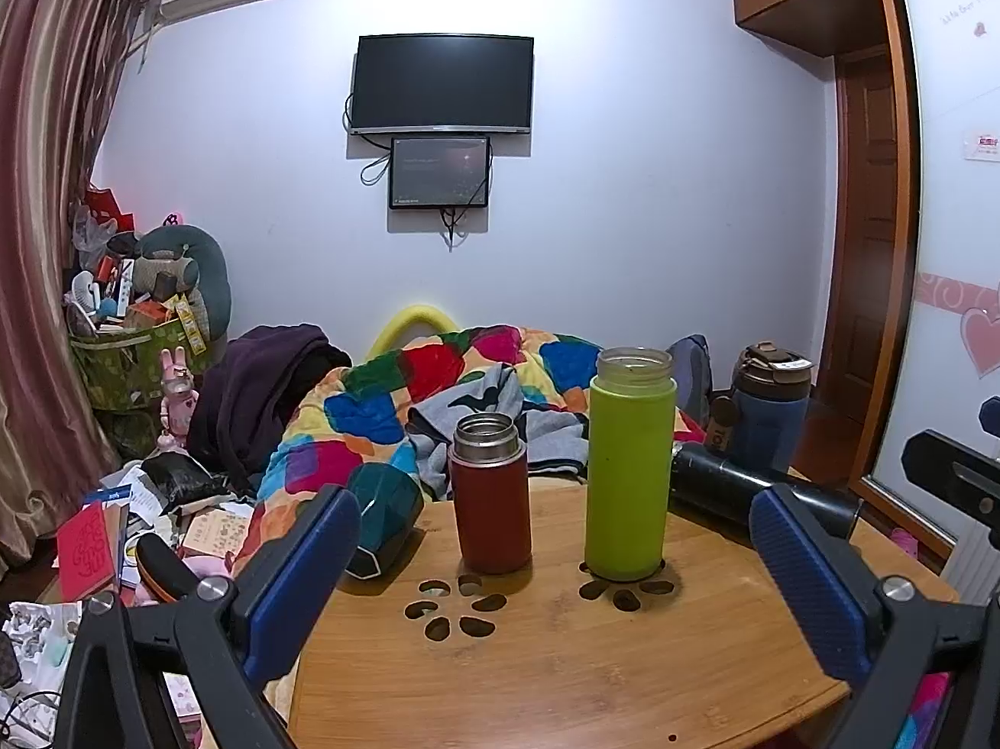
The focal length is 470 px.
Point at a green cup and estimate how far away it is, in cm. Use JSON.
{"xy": [627, 464], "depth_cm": 32.3}
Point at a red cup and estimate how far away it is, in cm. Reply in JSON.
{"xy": [490, 495], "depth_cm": 33.6}
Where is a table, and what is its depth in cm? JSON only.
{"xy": [556, 702], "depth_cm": 23.5}
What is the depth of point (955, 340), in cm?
109.5
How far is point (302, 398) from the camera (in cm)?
92.9
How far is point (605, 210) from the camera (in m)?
2.04
